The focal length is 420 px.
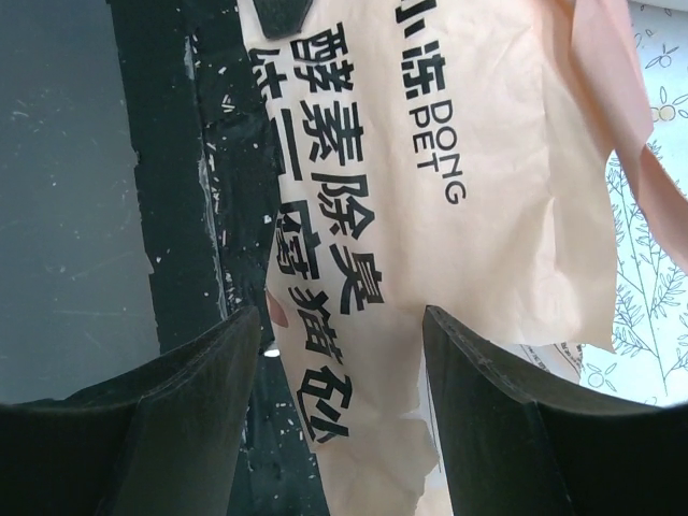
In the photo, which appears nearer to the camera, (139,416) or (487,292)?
(139,416)

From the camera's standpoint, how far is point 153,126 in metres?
0.31

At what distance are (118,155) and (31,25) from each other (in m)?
0.13

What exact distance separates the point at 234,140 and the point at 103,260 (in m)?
0.13

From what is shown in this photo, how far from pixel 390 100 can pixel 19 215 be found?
12.85 inches

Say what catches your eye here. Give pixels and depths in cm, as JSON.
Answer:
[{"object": "black base strip", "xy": [183, 194], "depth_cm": 30.4}]

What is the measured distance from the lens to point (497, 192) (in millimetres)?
147

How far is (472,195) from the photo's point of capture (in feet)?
0.48

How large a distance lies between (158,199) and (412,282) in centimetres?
23.0

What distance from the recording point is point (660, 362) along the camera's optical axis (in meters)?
0.26

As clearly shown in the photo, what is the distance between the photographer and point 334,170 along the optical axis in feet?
0.48

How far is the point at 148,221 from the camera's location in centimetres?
30.8

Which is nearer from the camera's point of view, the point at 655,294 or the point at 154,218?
the point at 655,294

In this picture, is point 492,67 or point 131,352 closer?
point 492,67

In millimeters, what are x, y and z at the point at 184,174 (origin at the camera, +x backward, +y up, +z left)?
(-303, 63, 115)

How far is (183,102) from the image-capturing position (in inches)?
11.93

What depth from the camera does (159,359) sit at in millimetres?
96

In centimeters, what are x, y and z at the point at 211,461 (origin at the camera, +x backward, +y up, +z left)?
(-9.8, -4.6, 3.1)
